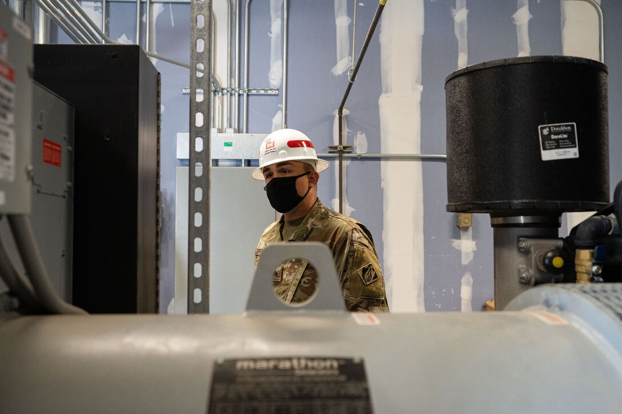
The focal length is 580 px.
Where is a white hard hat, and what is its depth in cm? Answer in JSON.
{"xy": [287, 151], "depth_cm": 246.3}
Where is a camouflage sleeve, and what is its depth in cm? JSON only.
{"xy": [361, 274], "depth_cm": 214.6}
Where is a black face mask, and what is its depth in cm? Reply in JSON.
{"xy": [284, 193], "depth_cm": 233.6}
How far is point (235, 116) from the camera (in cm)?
365.4
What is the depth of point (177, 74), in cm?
367.0
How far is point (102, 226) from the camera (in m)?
1.414
